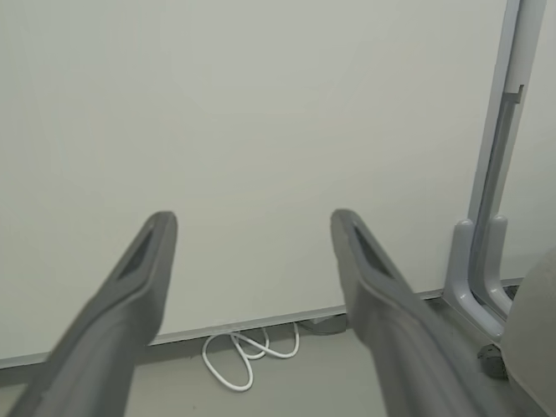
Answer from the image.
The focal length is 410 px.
> Roughly how much farther back than point <86, 59> is point <326, 74>?
A) 29 cm
B) 9 cm
C) 14 cm
D) 20 cm
B)
> Quick one: point <194, 294> or point <74, 111>, which is farther out from the camera?
A) point <74, 111>
B) point <194, 294>
B)
> From where this photo was taken, how far away is point <20, 356>?
A) 49 cm
B) 72 cm
C) 23 cm
D) 34 cm
B)
